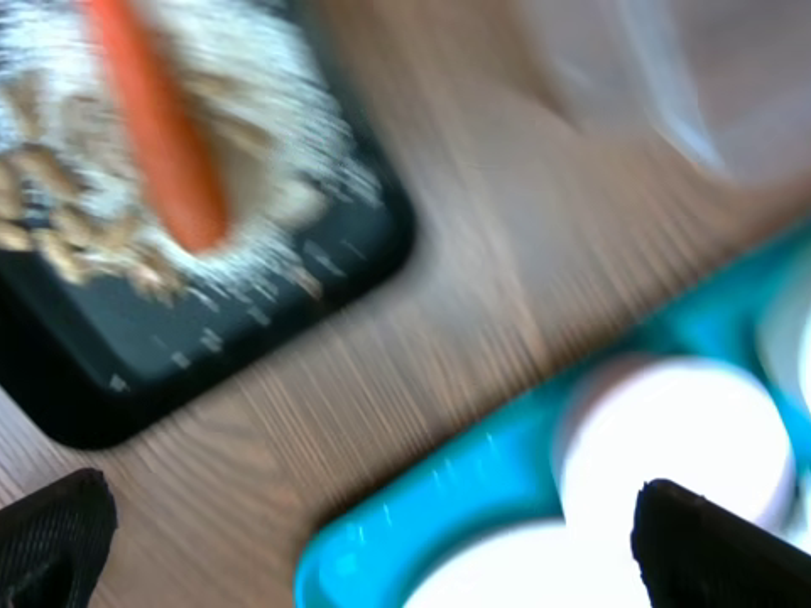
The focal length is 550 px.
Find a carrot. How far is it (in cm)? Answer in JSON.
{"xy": [173, 154], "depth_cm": 20.8}
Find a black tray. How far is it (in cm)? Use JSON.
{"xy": [100, 357], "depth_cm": 26.5}
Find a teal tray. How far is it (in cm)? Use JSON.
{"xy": [480, 488], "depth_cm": 31.7}
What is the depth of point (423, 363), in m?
0.291
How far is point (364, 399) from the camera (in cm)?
29.3
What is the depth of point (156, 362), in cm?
27.0
